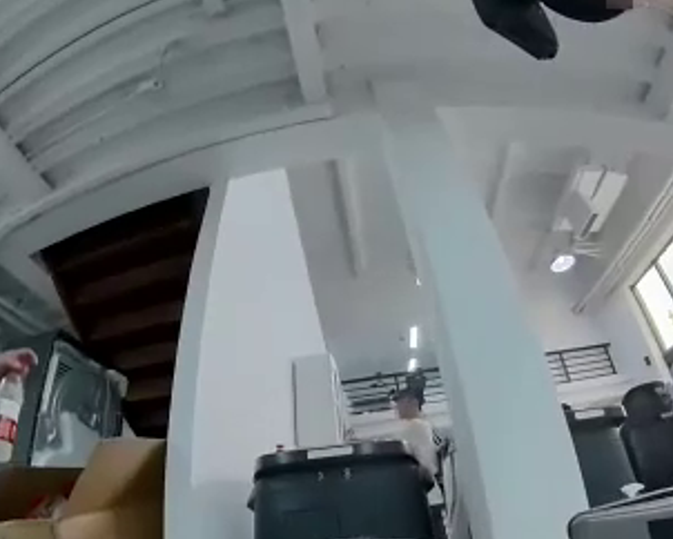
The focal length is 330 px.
- If you stretched a string from the surface at (564, 355) straight to the surface at (272, 65), how long would it be?
- approx. 825 centimetres
- Length of the straight line joining the surface at (132, 212) and the surface at (636, 286)?
- approx. 947 centimetres
- What's the camera's distance to the surface at (132, 212)?
- approx. 217 centimetres
- Which is more close to camera, the surface at (272, 65) or the surface at (580, 402)?
- the surface at (272, 65)
- Let me know the depth of the surface at (636, 286).
- approx. 641 centimetres
- The surface at (241, 312) further away than the surface at (564, 355)? Write 1 for yes and 0 for no.
- 0
- Tell me how far into the scene the surface at (150, 533) sits, measured from the camera.
- approx. 83 centimetres
